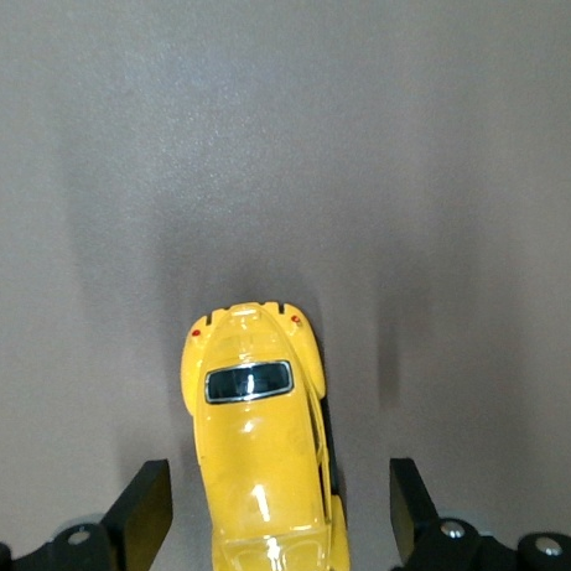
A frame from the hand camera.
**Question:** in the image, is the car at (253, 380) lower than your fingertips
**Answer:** no

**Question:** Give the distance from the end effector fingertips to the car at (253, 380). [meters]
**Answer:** about 0.038 m

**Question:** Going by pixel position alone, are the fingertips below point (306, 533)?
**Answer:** no

